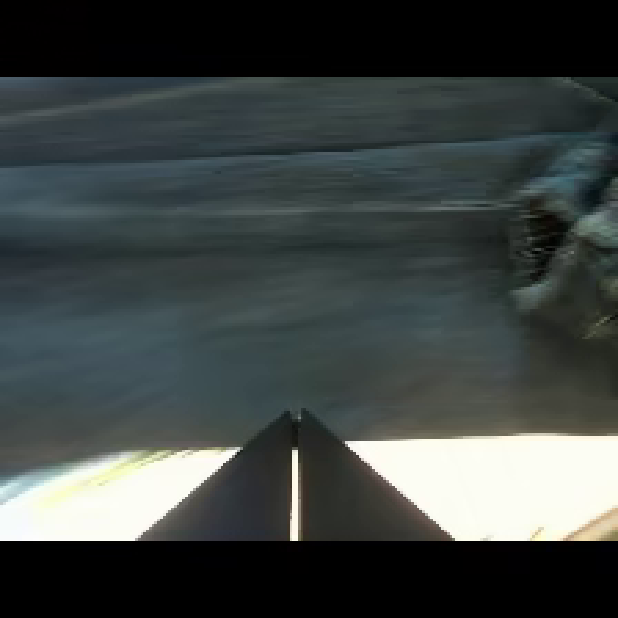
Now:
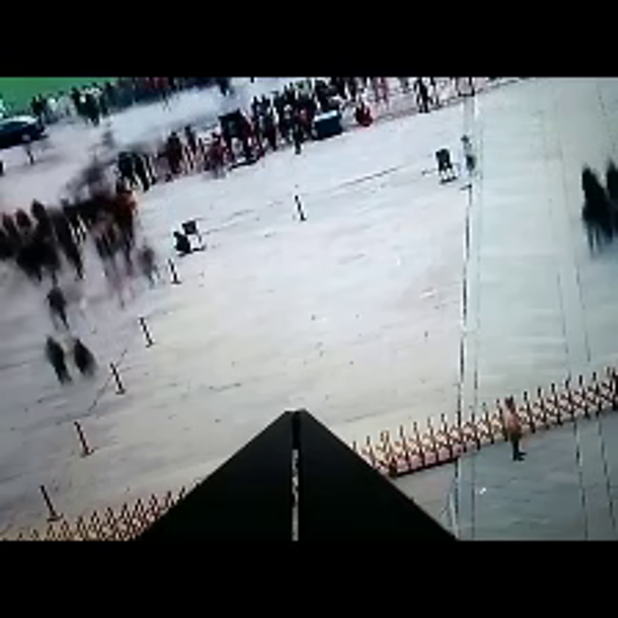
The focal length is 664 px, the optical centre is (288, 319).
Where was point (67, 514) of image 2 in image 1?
out of view
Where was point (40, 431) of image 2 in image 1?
out of view
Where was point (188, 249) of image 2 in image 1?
out of view
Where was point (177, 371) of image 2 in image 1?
out of view
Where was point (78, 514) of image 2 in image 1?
out of view
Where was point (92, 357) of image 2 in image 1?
out of view
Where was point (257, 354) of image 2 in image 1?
out of view
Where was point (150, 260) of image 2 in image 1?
out of view
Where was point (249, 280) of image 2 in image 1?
out of view
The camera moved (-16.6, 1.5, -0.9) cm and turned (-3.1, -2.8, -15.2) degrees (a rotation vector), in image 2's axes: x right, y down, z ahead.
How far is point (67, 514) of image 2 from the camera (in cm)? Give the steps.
Same point in image 1: out of view, so can't triangulate
Estimated depth ≈ 42.1 cm
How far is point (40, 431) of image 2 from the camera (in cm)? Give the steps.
Same point in image 1: out of view, so can't triangulate
Estimated depth ≈ 40.6 cm
